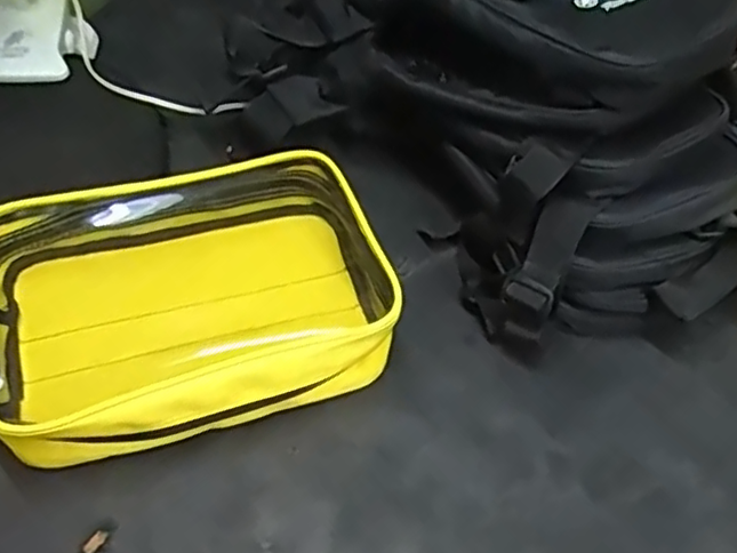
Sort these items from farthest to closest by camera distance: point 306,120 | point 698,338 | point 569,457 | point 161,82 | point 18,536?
point 161,82, point 306,120, point 698,338, point 569,457, point 18,536

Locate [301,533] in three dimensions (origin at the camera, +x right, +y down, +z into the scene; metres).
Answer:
(-0.039, 0.150, 0.419)

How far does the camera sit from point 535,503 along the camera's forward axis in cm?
43.1

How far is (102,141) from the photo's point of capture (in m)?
0.629

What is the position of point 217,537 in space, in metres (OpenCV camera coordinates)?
(-0.087, 0.151, 0.413)

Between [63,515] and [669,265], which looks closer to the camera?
[63,515]

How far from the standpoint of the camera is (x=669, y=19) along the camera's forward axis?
425 millimetres

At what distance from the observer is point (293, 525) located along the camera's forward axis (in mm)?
422

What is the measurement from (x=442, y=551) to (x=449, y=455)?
60 millimetres

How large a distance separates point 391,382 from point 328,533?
0.356 ft

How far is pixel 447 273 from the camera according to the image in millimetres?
551

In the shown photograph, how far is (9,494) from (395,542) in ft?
0.749

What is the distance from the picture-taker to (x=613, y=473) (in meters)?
0.448

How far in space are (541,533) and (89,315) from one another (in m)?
0.329

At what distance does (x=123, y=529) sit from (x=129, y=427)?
6.4 centimetres

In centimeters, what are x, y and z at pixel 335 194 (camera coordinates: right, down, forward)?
(-2.3, -5.6, 48.9)

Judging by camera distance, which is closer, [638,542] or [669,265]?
[638,542]

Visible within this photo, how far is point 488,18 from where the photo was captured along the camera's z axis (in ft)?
1.493

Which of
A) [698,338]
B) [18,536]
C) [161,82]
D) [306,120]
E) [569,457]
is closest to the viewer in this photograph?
[18,536]

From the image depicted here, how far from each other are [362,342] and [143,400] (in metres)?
0.128

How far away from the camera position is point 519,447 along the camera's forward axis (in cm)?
45.5

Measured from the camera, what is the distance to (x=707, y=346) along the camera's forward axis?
50.9 centimetres
